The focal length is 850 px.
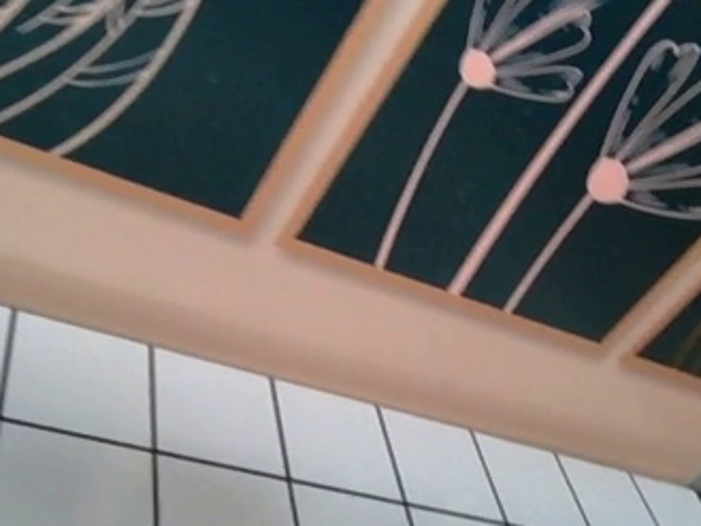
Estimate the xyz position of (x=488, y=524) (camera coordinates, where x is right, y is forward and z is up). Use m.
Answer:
(0.109, 0.660, -0.206)

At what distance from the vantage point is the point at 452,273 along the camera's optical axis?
0.659m

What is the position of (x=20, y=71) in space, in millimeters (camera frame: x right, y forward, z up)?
(-194, 489, 112)

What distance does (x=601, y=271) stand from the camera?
692 mm

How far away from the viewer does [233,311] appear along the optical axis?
24.89 inches

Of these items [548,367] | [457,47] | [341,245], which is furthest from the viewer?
[548,367]

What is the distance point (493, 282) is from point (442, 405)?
0.131m

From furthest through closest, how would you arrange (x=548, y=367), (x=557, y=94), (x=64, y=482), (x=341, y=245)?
(x=548, y=367)
(x=341, y=245)
(x=557, y=94)
(x=64, y=482)

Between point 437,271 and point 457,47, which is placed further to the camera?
point 437,271

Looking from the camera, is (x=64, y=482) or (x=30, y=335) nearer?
(x=64, y=482)

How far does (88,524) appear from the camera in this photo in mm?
468

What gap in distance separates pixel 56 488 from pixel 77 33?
264 millimetres

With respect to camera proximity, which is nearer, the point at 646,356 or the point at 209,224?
the point at 209,224

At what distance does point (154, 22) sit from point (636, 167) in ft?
1.177

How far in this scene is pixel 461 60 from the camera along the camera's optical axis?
547 millimetres

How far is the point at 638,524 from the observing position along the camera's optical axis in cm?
77.2

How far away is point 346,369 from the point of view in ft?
2.268

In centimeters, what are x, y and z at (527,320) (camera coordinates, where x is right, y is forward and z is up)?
(14.7, 71.0, -4.9)

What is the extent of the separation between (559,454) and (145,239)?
0.446 metres

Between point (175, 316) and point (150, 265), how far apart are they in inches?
1.98

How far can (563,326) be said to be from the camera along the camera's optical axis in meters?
0.722

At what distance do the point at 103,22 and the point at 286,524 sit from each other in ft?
1.093

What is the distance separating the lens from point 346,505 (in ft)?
1.939
